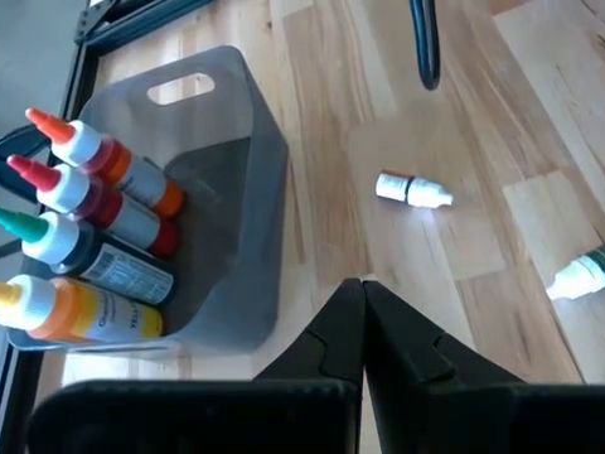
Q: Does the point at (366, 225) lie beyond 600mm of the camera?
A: No.
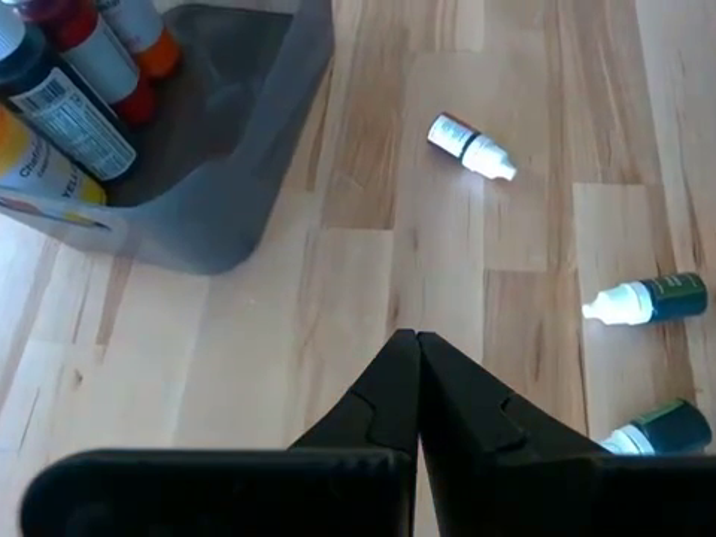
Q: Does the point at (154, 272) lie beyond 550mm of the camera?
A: No.
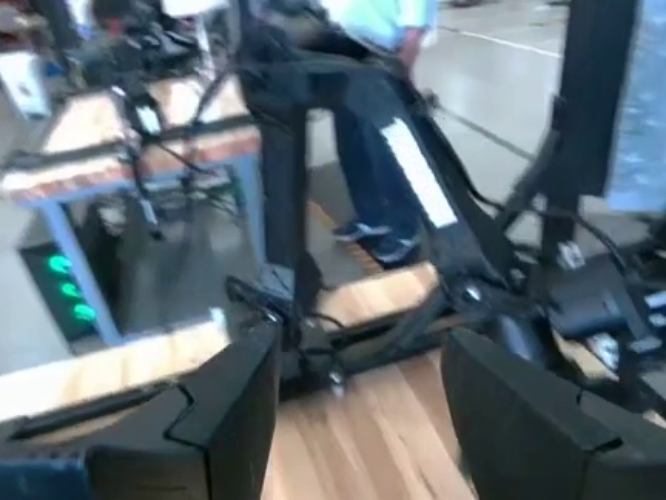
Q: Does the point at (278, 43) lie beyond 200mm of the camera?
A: Yes.
